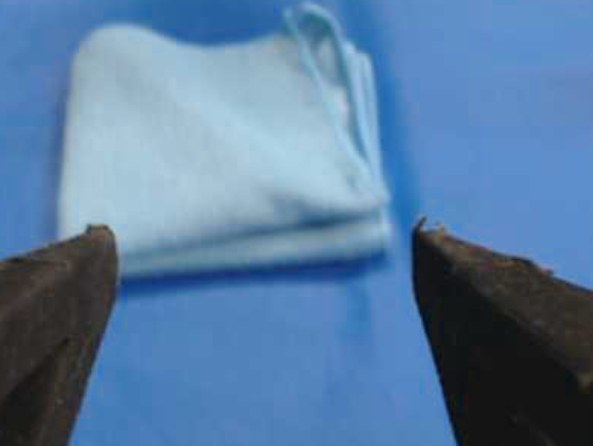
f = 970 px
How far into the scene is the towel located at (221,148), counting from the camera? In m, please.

0.446 m.

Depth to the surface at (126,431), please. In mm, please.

368 mm.

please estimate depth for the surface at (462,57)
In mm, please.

510 mm.

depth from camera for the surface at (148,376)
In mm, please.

385 mm.

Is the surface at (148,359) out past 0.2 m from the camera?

Yes.

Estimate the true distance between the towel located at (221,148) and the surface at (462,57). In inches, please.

5.8 in.

